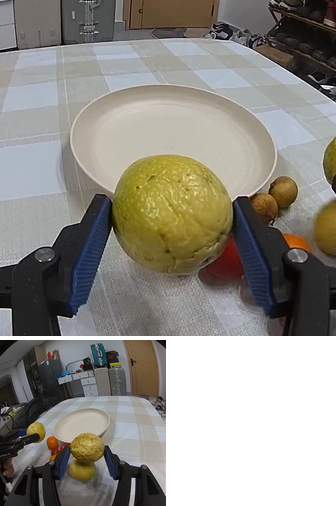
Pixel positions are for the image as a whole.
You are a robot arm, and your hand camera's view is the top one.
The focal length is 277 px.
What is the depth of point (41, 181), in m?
0.27
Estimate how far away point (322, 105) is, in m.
0.50
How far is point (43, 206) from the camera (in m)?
0.24
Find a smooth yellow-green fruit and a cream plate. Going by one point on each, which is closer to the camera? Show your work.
Smooth yellow-green fruit: pixel (173, 220), depth ≈ 9.7 cm
Cream plate: pixel (132, 126), depth ≈ 35.5 cm
Compare the depths: 9.7 < 35.5
Closer: smooth yellow-green fruit
